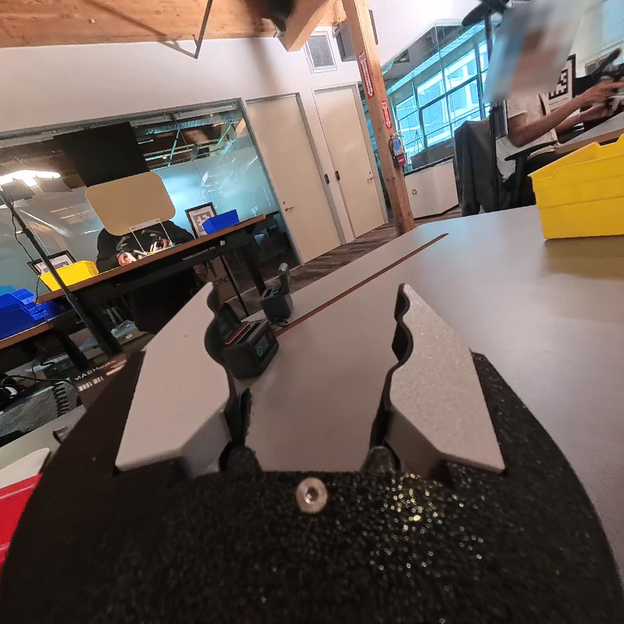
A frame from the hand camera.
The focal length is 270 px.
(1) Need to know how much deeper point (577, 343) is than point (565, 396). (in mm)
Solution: Depth-wise, point (577, 343) exceeds point (565, 396) by 37 millimeters.
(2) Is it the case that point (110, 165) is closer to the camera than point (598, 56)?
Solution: Yes.
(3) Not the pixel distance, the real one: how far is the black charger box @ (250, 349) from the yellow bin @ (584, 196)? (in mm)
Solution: The black charger box @ (250, 349) and the yellow bin @ (584, 196) are 481 millimeters apart.
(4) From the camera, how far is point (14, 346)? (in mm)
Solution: The distance between the lens and point (14, 346) is 1197 millimeters.
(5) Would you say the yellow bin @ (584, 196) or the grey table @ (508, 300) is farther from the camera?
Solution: Between the yellow bin @ (584, 196) and the grey table @ (508, 300), the one lying at greater depth is the yellow bin.
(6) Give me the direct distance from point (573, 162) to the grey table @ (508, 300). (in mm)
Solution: As the crow flies, point (573, 162) to the grey table @ (508, 300) is 336 millimeters.
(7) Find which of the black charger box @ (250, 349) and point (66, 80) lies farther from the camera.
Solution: Of the black charger box @ (250, 349) and point (66, 80), the one sitting further away is point (66, 80).
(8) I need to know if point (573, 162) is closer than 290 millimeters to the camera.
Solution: No.
